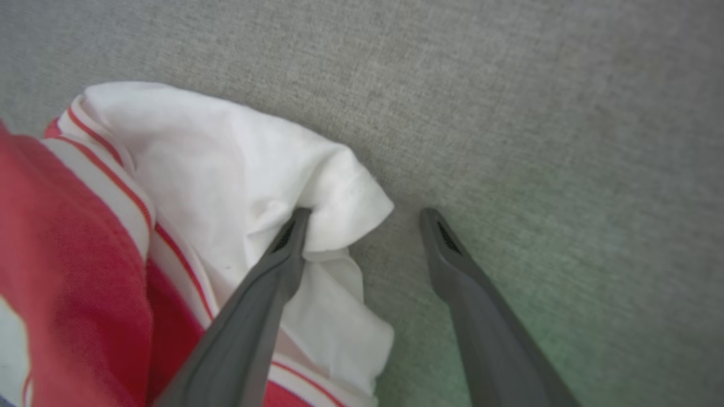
- the spot at (426, 222) camera depth: 3.7 inches
- sensor-to-spot at (444, 271) distance: 3.2 inches
- the spot at (246, 318) observed depth: 2.6 inches
